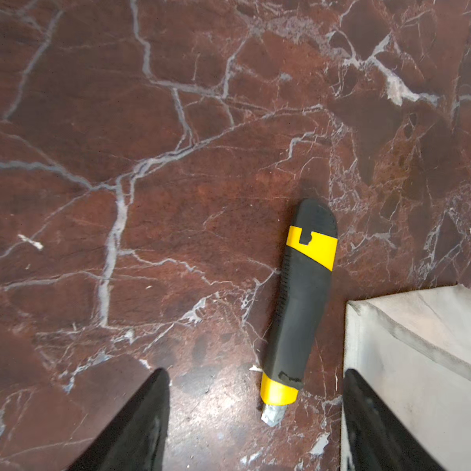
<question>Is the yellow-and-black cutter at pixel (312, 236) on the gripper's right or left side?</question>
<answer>Right.</answer>
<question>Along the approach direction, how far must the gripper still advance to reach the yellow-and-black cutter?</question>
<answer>102 mm.</answer>
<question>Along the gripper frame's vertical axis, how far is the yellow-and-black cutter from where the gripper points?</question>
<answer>Up 3 mm.</answer>
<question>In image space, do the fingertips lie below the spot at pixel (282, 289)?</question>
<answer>Yes.</answer>
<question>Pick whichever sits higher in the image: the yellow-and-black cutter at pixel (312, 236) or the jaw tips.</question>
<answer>The yellow-and-black cutter at pixel (312, 236).</answer>
